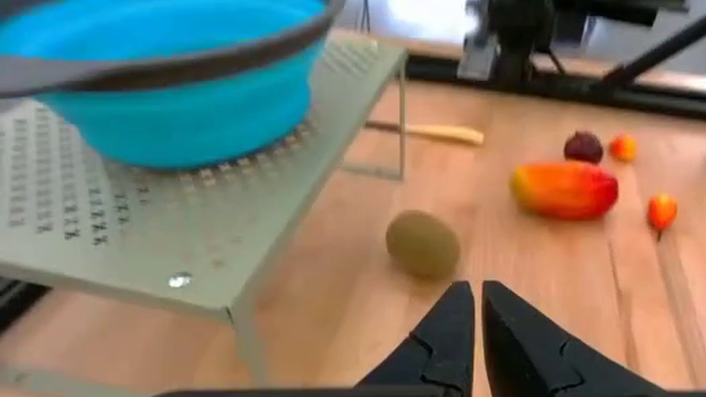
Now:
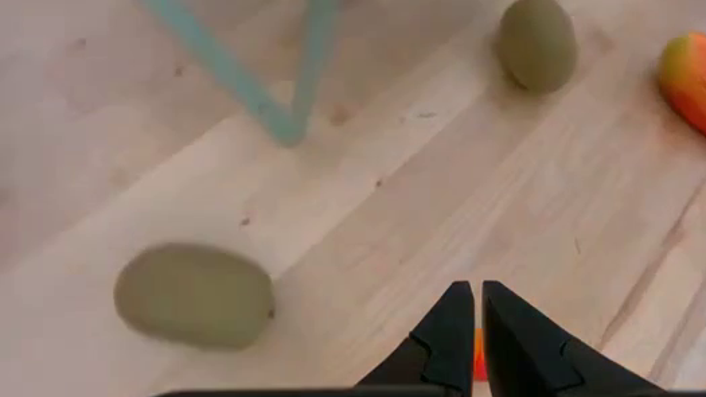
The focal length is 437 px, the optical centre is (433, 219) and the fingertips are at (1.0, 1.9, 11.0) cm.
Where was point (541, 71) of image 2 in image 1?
[437, 258]
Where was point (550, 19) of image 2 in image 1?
[418, 223]
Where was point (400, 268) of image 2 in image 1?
out of view
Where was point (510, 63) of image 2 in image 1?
[412, 267]
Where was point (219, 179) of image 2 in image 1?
out of view
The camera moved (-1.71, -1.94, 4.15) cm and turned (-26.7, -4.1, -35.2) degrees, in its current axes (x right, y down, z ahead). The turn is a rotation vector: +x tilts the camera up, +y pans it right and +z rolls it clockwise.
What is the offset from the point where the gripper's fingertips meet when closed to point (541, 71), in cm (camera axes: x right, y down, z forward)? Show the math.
Match in image 1: (437, 258)
Lens distortion: small
With the camera's turn undone = (437, 258) rotated by (26.7, 4.1, 35.2) degrees = (508, 64)
Parallax in x = 508 - 541 = -33 px
Pixels from centre = 508 - 433 = 75 px
Depth = (focal length * move right - pixels from centre * move ahead) / parallax = (437 * (-1.71) - 75 * 4.15) / (-33) = (-747.27 - 311.25) / (-33) = -1058.52 / (-33) = 32.1 cm
Right of the camera = (x - centre x) * depth / focal length = (541 - 433) * 32.1 / 437 = 7.9 cm
Down from the camera = (y - centre y) * depth / focal length = (71 - 219) * 32.1 / 437 = -10.9 cm
From the fingertips = (right, down, depth) - fingertips = (7.9, -10.9, 32.1) - (1.0, 1.9, 11.0) = (6.9, -12.8, 21.1) cm
Between the fingers? no
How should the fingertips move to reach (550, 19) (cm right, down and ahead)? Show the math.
Match in image 1: (418, 223)
Lens distortion: small
With the camera's turn undone = (418, 223) rotated by (26.7, 4.1, 35.2) degrees = (515, 18)
Parallax in x = 515 - 550 = -35 px
Pixels from centre = 515 - 433 = 82 px
Depth = (focal length * move right - pixels from centre * move ahead) / parallax = (437 * (-1.71) - 82 * 4.15) / (-35) = (-747.27 - 340.3) / (-35) = -1087.57 / (-35) = 31.1 cm
Right of the camera: about 8.4 cm
Down from the camera: about -14.4 cm
From the fingertips = (right, down, depth) - fingertips = (8.4, -14.4, 31.1) - (1.0, 1.9, 11.0) = (7.4, -16.3, 20.1) cm
Between the fingers? no
